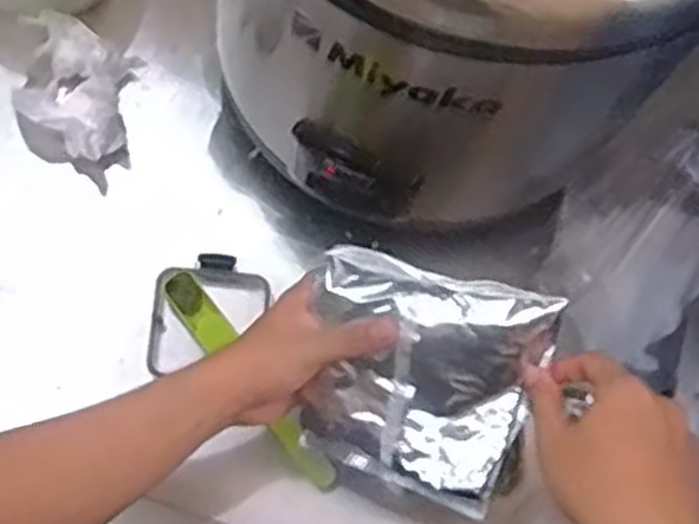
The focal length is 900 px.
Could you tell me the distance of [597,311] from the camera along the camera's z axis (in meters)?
0.754

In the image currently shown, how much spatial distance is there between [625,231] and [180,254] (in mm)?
369

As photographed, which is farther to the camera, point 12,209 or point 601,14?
point 12,209

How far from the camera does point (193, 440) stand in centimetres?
58.8

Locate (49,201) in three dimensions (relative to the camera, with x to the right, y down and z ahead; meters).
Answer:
(-0.284, -0.057, 0.814)

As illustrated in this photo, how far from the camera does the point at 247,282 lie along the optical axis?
791mm

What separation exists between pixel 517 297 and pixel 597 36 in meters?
0.163

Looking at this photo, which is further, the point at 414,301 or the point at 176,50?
the point at 176,50

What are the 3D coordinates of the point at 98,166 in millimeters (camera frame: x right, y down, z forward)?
(-238, -91, 825)

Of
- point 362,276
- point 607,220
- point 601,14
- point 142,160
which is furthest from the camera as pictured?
point 142,160

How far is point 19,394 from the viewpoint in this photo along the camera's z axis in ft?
2.472

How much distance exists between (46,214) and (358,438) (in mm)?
383

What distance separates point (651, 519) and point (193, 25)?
2.103 feet

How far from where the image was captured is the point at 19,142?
0.822 meters

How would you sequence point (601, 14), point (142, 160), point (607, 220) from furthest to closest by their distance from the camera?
point (142, 160) → point (607, 220) → point (601, 14)

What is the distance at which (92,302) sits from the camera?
788mm

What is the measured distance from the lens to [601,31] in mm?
563

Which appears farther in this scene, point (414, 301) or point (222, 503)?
point (222, 503)

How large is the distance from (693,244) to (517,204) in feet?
0.452

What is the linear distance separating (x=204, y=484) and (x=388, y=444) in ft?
0.856

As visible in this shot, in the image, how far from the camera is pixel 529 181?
2.516ft

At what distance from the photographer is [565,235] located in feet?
2.531

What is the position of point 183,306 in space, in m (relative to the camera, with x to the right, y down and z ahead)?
(-0.147, 0.040, 0.778)
